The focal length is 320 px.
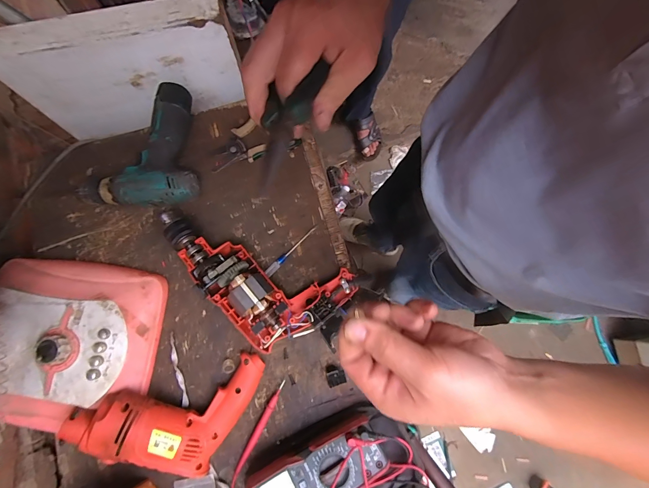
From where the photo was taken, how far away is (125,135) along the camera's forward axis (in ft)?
1.85

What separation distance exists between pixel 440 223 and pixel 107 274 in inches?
19.51

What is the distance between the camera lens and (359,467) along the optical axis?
426mm

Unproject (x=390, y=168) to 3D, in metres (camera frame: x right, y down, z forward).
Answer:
(0.297, -0.338, 1.437)

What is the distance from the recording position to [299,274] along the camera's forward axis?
0.52 metres

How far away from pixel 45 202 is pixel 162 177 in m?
0.23

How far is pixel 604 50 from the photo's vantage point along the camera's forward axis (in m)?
0.21

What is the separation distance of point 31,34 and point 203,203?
0.34 metres

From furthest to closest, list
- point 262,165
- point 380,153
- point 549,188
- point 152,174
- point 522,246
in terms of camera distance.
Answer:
point 380,153
point 262,165
point 152,174
point 522,246
point 549,188

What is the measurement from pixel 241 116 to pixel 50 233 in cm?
37.4

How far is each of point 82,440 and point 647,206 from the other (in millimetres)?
623

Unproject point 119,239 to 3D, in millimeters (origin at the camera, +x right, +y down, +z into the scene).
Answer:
(-339, -8, 529)

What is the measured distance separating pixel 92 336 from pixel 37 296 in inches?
4.09

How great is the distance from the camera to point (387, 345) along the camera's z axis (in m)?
0.21

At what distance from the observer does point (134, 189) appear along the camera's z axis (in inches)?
19.20

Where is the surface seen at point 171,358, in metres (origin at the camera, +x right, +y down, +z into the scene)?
(-0.234, 0.175, 0.490)

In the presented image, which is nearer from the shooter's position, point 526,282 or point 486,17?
point 526,282

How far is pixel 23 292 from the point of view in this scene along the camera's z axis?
461 millimetres

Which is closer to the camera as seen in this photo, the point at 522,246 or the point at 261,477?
the point at 522,246

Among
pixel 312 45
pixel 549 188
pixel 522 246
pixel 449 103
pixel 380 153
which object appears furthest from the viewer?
pixel 380 153

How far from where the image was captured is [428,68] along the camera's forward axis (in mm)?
1478

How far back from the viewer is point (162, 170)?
0.50 meters

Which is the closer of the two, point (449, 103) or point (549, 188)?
point (549, 188)
